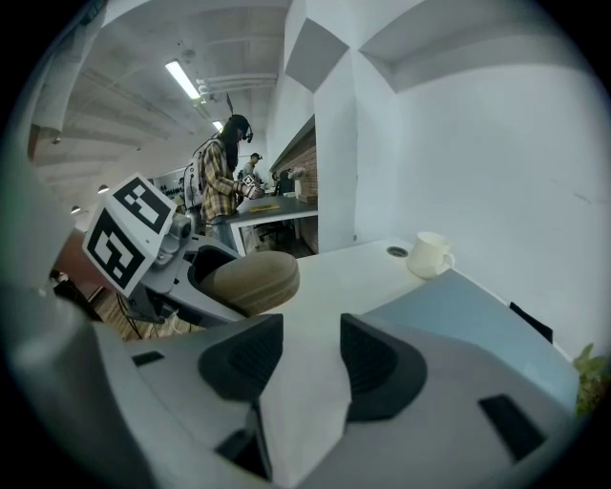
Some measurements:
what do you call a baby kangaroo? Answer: a joey
How far do you reckon pixel 382,164 is from the spot at 249,278? Answer: 0.556 m
From where this photo was taken, how far away is the spot at 249,278? Answer: 0.140 m
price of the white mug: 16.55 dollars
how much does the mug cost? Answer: the mug costs 16.55 dollars.
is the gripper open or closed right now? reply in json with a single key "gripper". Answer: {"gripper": "open"}
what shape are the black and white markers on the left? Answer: they're square.
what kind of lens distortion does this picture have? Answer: strong fisheye, with dark corners
I'm trying to tell which is farther from the camera, pixel 415,180 or pixel 288,201. Answer: pixel 288,201
